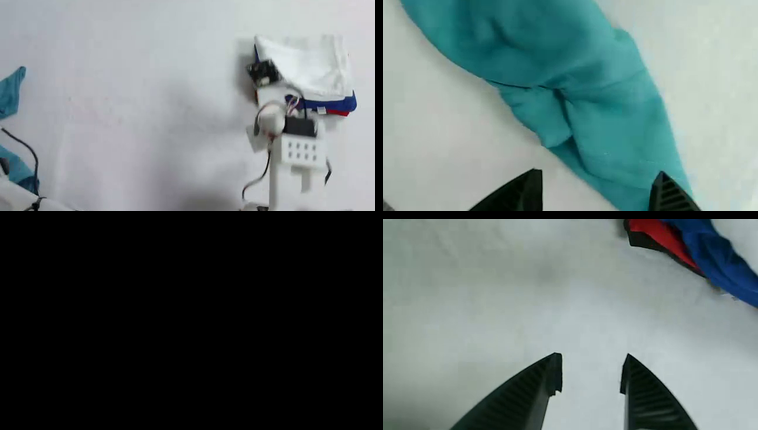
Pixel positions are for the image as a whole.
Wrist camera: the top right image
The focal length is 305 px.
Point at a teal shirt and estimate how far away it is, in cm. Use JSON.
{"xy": [564, 88], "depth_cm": 18.1}
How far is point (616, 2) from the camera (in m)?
0.194
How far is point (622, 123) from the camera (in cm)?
18.4
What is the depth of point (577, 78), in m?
0.173
